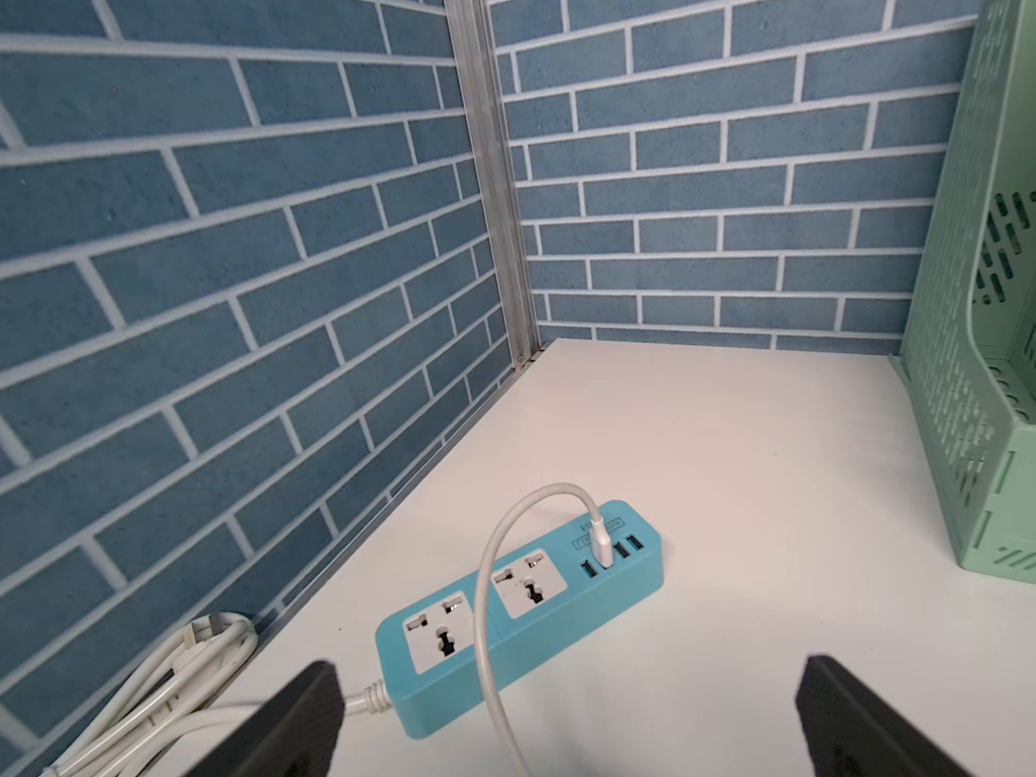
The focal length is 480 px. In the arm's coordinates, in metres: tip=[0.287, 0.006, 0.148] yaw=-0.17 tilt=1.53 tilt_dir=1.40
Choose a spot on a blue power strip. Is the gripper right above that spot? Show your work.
Blue power strip: pixel (525, 612)
Going straight down, the gripper lands: below the picture
Offset right in the picture ≈ -0.033 m
Offset up in the picture ≈ 0.100 m
Picture right, in the arm's axes = (cos(yaw), sin(yaw)) = (cos(-0.17), sin(-0.17)) = (0.986, -0.169)
Picture up, in the arm's axes = (-sin(yaw), cos(yaw)) = (0.169, 0.986)
Move = offset right × picture right + offset up × picture up = -0.033 × (0.986, -0.169) + 0.100 × (0.169, 0.986) = (-0.016, 0.104) m
Target = tip + move = (0.287, 0.006) + (-0.016, 0.104) = (0.271, 0.110) m
Distance to move = √((-0.016)² + 0.104²) = 0.105 m
Lined up (within 0.02 m)? 0.105 ≥ 0.02, so no
